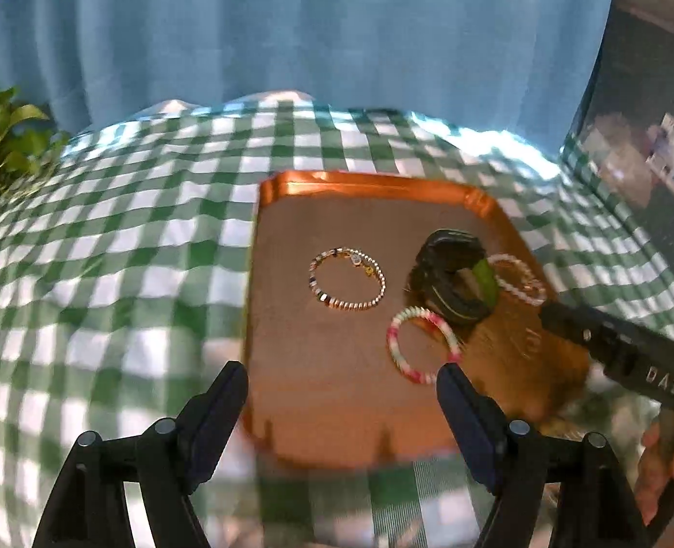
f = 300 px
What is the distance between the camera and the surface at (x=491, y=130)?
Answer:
It's about 422 millimetres away.
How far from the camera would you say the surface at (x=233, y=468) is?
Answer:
It's roughly 129 millimetres from the lens.
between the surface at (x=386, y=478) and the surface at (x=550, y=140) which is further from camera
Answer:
The surface at (x=550, y=140), I'd say.
